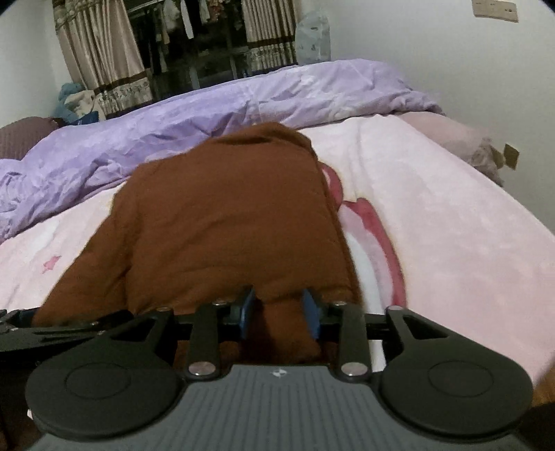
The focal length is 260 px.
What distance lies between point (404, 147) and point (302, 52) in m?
2.174

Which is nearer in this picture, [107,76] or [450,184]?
[450,184]

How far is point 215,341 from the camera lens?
0.069 metres

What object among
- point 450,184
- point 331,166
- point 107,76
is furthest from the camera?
point 107,76

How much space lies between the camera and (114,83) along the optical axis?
1.667 meters

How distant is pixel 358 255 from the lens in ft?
0.773

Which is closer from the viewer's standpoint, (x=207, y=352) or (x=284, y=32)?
(x=207, y=352)

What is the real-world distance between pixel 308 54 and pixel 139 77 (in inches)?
61.59

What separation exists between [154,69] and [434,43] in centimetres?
295.0

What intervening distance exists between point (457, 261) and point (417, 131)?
0.371 meters

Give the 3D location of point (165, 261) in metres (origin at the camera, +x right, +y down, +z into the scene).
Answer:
(-0.074, 0.018, 0.150)

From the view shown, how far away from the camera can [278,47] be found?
1971mm

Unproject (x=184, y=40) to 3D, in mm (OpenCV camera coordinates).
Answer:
(-1127, -2220, 2205)

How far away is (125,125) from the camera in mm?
723

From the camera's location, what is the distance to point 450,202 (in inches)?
11.23

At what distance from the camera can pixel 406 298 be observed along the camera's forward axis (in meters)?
0.195

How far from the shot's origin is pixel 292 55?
6.727 ft

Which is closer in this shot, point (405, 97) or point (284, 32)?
point (405, 97)

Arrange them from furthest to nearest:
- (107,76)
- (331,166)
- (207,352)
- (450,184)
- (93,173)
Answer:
1. (107,76)
2. (93,173)
3. (331,166)
4. (450,184)
5. (207,352)

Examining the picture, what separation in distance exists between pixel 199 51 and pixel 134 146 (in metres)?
2.838

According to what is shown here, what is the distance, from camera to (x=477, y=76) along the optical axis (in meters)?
0.705

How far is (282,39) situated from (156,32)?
1446 mm

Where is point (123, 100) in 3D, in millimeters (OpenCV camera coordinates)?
(-1440, -1203, 1782)
